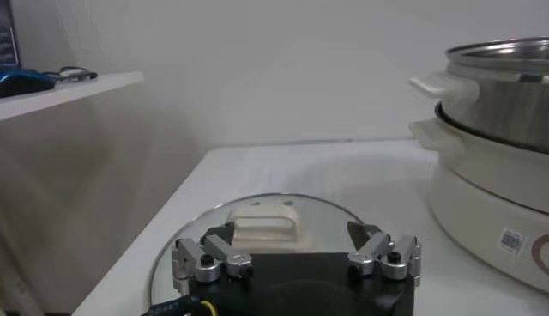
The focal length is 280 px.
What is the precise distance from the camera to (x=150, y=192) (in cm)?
82.5

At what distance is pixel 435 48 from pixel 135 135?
75.1 cm

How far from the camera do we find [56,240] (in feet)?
3.132

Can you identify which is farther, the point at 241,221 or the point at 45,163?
the point at 45,163

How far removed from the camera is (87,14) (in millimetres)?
636

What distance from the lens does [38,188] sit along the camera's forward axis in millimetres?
862

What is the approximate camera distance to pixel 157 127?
2.411ft

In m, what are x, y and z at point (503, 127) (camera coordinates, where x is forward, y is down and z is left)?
(0.252, -0.030, -0.204)

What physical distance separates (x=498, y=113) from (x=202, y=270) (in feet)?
0.923

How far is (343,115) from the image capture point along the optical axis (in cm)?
66.9

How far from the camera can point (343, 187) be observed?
50.0 cm

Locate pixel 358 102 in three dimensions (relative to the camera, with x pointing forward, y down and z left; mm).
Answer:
(652, -134, -188)

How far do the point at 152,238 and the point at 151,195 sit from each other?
45.0 centimetres

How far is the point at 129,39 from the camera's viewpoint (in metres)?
0.650

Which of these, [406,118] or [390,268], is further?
[406,118]

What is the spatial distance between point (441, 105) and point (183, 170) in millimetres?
640

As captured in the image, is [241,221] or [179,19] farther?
[179,19]

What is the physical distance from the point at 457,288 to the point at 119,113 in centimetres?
78.6

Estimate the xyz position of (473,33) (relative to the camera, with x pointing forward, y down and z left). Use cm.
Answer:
(56.7, -25.9, -40.0)

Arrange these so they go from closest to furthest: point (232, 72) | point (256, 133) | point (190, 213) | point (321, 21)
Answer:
point (190, 213) < point (321, 21) < point (232, 72) < point (256, 133)

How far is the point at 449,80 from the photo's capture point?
293 millimetres

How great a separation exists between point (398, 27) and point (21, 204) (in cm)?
119.4

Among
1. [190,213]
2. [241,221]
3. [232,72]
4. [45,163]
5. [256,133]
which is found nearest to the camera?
[241,221]
